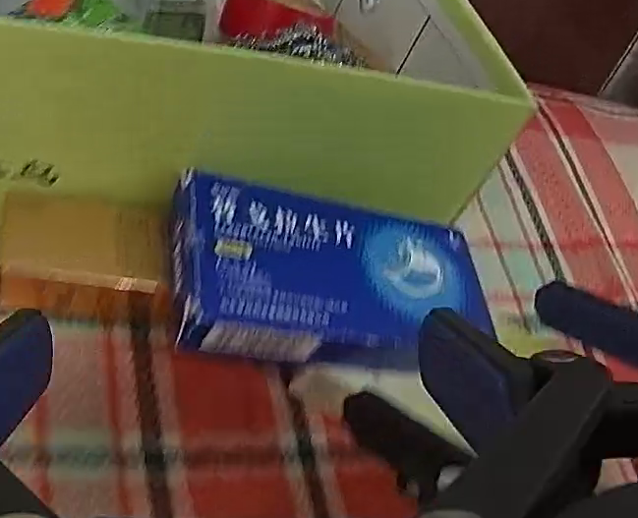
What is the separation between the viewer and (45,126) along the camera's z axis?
197 mm

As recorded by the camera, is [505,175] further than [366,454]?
Yes

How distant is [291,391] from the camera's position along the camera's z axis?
24.5 centimetres

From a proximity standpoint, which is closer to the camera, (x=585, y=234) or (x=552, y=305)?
(x=552, y=305)

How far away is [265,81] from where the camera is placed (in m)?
0.204

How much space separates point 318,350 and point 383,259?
43 mm

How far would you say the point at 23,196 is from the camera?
21.7 cm

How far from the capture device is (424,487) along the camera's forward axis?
190mm

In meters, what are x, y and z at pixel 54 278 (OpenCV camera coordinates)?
(-0.078, 0.007, 0.208)

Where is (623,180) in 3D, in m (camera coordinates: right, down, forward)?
(0.190, -0.043, 0.425)

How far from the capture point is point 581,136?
0.434 m

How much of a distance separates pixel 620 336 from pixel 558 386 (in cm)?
15.6

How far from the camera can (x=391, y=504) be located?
23.5 centimetres

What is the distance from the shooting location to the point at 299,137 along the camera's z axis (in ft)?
0.746

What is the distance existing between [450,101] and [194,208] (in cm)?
9.0

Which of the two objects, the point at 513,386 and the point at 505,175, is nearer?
the point at 513,386

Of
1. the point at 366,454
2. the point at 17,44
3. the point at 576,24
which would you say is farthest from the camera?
the point at 576,24

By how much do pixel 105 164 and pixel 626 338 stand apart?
182mm

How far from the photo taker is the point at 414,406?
0.239 meters

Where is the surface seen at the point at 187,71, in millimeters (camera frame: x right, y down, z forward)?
(-36, -51, 194)

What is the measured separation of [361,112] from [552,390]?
0.477 ft

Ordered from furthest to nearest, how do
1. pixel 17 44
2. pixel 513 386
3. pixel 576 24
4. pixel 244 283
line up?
pixel 576 24 > pixel 244 283 > pixel 17 44 > pixel 513 386

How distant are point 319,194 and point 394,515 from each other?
11.3cm
